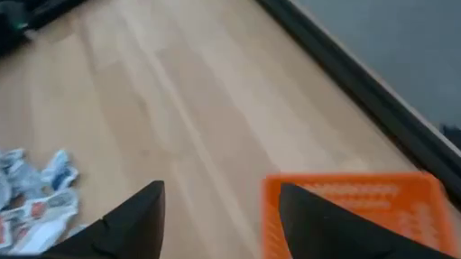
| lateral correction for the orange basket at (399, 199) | Right |
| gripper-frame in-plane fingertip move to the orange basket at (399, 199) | Right: 14.0 centimeters and down: 5.1 centimeters |
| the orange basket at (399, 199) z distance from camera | 21.3 centimeters |
